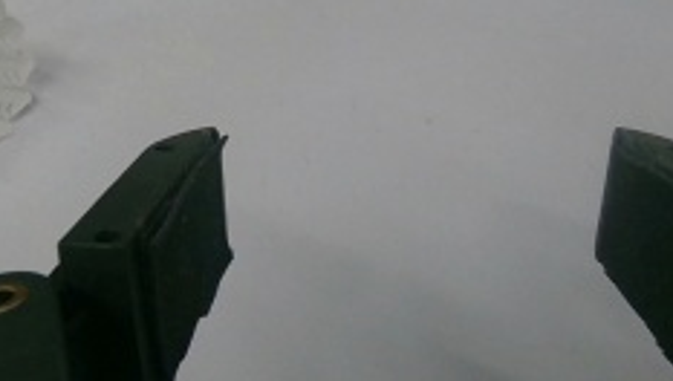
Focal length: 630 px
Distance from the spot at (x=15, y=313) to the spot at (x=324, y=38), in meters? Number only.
0.158
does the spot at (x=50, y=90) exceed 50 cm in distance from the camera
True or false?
False
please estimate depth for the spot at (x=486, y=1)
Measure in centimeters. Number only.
20.5
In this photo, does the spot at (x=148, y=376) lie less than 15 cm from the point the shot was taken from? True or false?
True
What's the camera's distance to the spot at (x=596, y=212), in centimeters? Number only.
14.6
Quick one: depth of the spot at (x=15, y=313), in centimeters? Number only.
6.4
